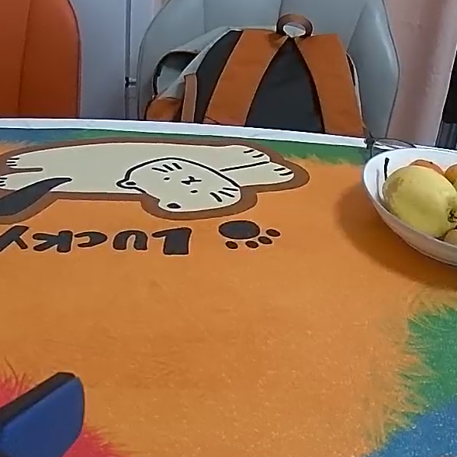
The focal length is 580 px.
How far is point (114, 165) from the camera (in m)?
0.60
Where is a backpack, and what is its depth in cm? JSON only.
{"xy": [272, 81], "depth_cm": 93.0}
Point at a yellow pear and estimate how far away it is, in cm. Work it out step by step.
Location: (421, 196)
Edges: (391, 171), (455, 228)
Span in pixels = sqrt((455 - 391)^2 + (228 - 171)^2) = 86 px
Physical span ≈ 7.9 cm
Depth = focal length * physical span / span in pixels = 580 * 7.9 / 86 = 53.3 cm
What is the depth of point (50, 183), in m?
0.55
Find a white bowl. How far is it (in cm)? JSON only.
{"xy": [381, 201], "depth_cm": 53.0}
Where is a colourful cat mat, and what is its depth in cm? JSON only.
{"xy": [165, 312], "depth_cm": 41.6}
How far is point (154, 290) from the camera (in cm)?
43.5
